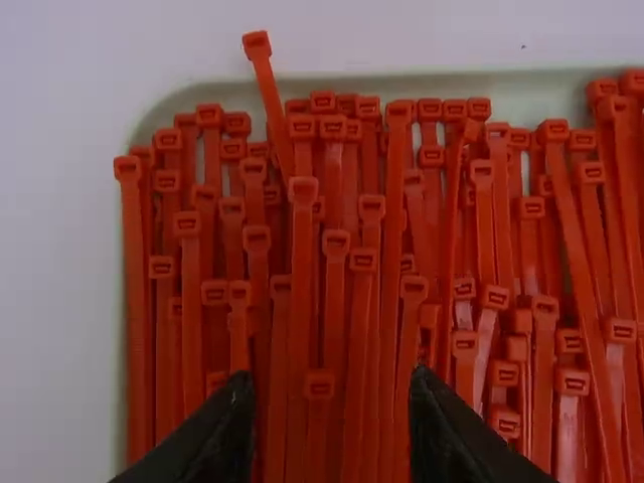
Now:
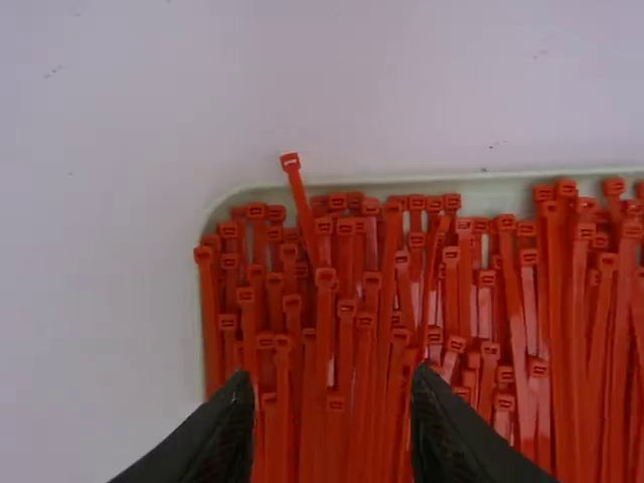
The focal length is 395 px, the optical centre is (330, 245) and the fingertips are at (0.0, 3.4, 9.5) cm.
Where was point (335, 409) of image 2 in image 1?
[319, 395]
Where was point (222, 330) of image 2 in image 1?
[154, 279]
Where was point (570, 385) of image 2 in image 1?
out of view
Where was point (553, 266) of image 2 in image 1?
[626, 185]
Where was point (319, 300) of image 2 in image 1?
[294, 223]
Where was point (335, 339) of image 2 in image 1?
[319, 288]
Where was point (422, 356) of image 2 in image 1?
[446, 317]
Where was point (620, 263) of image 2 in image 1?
out of view
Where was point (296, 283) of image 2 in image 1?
[263, 213]
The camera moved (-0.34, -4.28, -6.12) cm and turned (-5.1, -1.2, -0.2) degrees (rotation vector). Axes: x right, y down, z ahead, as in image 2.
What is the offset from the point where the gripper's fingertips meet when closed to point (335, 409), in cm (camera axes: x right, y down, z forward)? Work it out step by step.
In image 1: (319, 395)
Lens distortion: small
Without the rotation = (319, 395) rotated by (5.1, 1.2, 0.2) degrees = (327, 356)
Parallax in y = 356 - 409 = -53 px
Pixels from centre = 356 - 245 = 111 px
Depth = (focal length * move down - pixels from centre * move ahead) / parallax = (395 * (-4.28) - 111 * (-6.12)) / (-53) = (-1690.6 - (-679.32)) / (-53) = -1011.28 / (-53) = 19.1 cm
Right of the camera = (x - centre x) * depth / focal length = (335 - 330) * 19.1 / 395 = 0.2 cm
Down from the camera = (y - centre y) * depth / focal length = (409 - 245) * 19.1 / 395 = 7.9 cm
Offset = (right, down, depth) - fingertips = (0.2, 7.9, 19.1) - (0.0, 3.4, 9.5) = (0.2, 4.5, 9.6) cm
Between the fingers? no
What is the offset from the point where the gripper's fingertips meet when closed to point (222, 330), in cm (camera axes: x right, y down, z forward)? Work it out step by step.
In image 1: (154, 279)
Lens distortion: small
Without the rotation = (154, 279) rotated by (5.1, 1.2, 0.2) degrees = (164, 243)
Parallax in y = 243 - 330 = -87 px
Pixels from centre = 243 - 245 = -2 px
Depth = (focal length * move down - pixels from centre * move ahead) / parallax = (395 * (-4.28) - (-2) * (-6.12)) / (-87) = (-1690.6 - 12.24) / (-87) = -1702.84 / (-87) = 19.6 cm
Right of the camera = (x - centre x) * depth / focal length = (222 - 330) * 19.6 / 395 = -5.4 cm
Down from the camera = (y - centre y) * depth / focal length = (330 - 245) * 19.6 / 395 = 4.2 cm
Offset = (right, down, depth) - fingertips = (-5.4, 4.2, 19.6) - (0.0, 3.4, 9.5) = (-5.4, 0.8, 10.1) cm
Between the fingers? no
